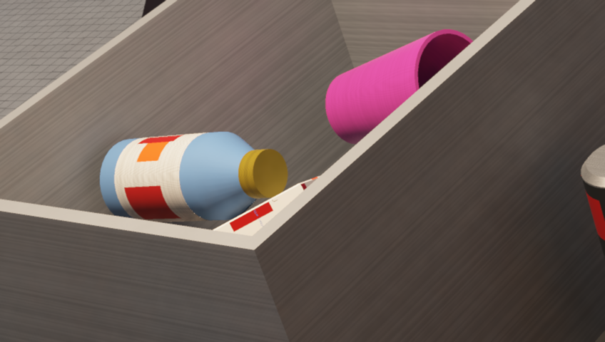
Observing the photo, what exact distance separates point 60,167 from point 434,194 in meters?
0.290

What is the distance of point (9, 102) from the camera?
398.7cm

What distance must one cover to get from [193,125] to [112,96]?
3.07 inches

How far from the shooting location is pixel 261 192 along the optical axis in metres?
1.096

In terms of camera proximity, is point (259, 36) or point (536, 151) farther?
point (259, 36)

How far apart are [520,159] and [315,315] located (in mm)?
187

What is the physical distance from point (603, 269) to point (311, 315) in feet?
0.882

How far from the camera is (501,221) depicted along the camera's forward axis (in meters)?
1.032

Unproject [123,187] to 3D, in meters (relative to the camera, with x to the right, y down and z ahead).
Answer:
(-0.115, 0.010, 1.158)

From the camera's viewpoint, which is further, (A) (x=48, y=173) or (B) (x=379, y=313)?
(A) (x=48, y=173)

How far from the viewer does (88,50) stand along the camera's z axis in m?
4.116

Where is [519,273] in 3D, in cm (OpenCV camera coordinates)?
(12.6, 6.0, 104.9)

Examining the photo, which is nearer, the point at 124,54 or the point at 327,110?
the point at 124,54

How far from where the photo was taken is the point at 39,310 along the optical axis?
1051 mm

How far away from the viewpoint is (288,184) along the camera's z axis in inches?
52.14

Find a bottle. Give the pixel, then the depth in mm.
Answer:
(189, 177), 1113 mm

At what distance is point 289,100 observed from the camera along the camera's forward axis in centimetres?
131.8

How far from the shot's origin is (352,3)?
4.362ft
